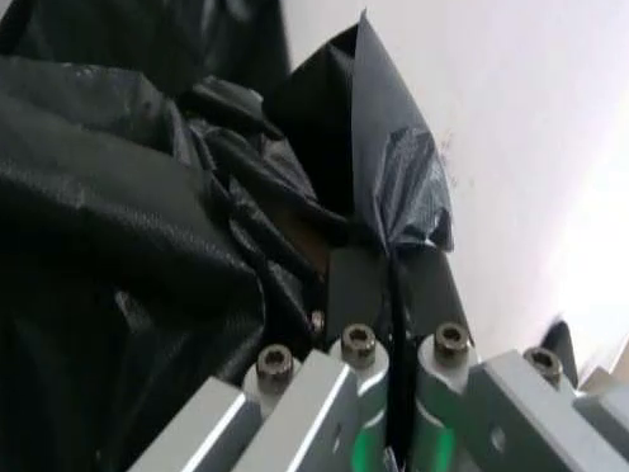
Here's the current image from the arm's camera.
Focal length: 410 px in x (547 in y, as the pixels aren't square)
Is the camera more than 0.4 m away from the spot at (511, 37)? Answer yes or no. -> Yes.
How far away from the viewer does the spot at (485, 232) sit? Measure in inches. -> About 42.1 in.
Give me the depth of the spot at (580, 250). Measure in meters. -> About 1.539 m.
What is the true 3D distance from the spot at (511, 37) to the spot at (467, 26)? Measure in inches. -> About 6.9 in.
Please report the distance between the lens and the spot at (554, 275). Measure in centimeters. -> About 147.2 cm.
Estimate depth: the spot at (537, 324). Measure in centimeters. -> About 138.7 cm.
